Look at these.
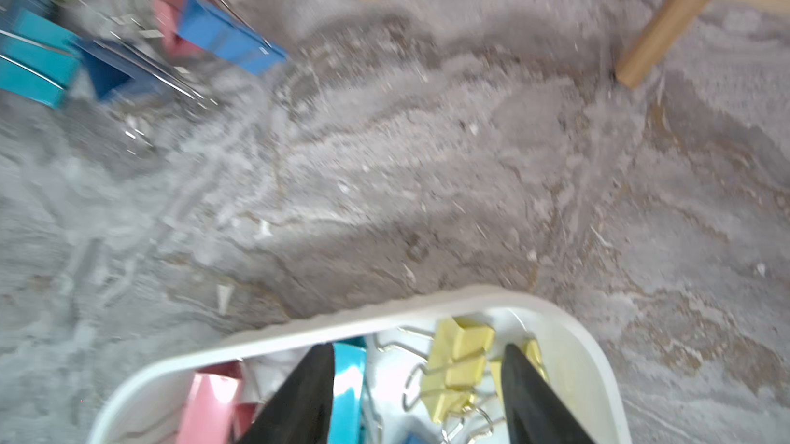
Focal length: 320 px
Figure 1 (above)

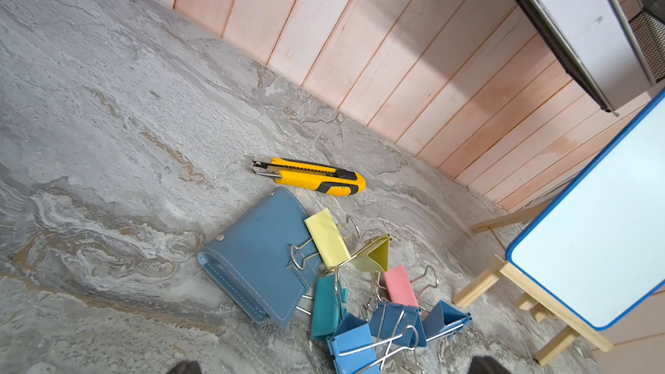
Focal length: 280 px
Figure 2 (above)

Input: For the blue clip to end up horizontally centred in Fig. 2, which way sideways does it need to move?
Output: Left.
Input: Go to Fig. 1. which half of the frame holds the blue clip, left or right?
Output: Left.
